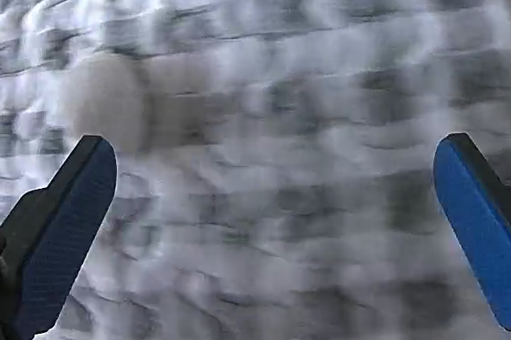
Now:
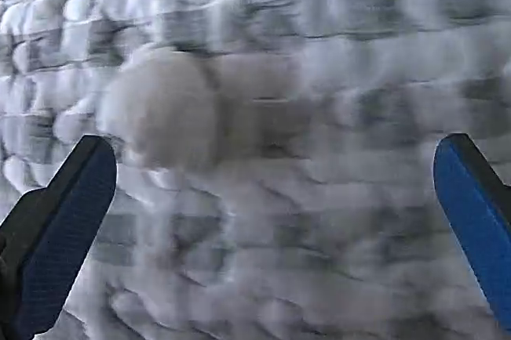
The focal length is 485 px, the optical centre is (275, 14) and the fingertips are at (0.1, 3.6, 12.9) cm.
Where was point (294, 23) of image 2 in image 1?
[212, 27]
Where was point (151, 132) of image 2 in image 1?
[87, 124]
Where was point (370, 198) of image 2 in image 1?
[278, 180]
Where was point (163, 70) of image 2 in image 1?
[100, 71]
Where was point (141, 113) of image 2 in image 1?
[80, 108]
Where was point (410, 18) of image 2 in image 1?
[313, 18]
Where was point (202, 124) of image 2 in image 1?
[133, 117]
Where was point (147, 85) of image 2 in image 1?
[86, 84]
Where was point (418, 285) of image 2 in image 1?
[324, 260]
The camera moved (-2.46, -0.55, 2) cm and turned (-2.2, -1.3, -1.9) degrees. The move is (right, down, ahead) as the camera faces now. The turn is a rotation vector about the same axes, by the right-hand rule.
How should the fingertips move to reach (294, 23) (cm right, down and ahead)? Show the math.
Match in image 1: (212, 27)
Lens distortion: small
Without the rotation = (212, 27) rotated by (2.2, 1.3, 1.9) degrees = (223, 6)
Shift in x = 223 - 294 = -71 px
Pixels from centre = 223 - 275 = -52 px
Depth = (focal length * move right - pixels from centre * move ahead) / shift = (485 * (-2.46) - (-52) * 2) / (-71) = (-1193.1 - (-104)) / (-71) = -1089.1 / (-71) = 15.3 cm
Right of the camera = (x - centre x) * depth / focal length = (294 - 275) * 15.3 / 485 = 0.6 cm
Down from the camera = (y - centre y) * depth / focal length = (23 - 14) * 15.3 / 485 = 0.3 cm
Offset = (right, down, depth) - fingertips = (0.6, 0.3, 15.3) - (0.1, 3.6, 12.9) = (0.5, -3.3, 2.4) cm
Between the fingers? no
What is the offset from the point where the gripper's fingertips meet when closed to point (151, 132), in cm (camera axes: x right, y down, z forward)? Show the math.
Match in image 1: (87, 124)
Lens distortion: too large to triangulate
Depth by eye ~ 13.0 cm
Right of the camera ~ -3.5 cm
Down from the camera ~ 3.3 cm
Offset = (right, down, depth) - fingertips = (-3.5, 3.3, 13.0) - (0.1, 3.6, 12.9) = (-3.6, -0.3, 0.1) cm
Between the fingers? maybe
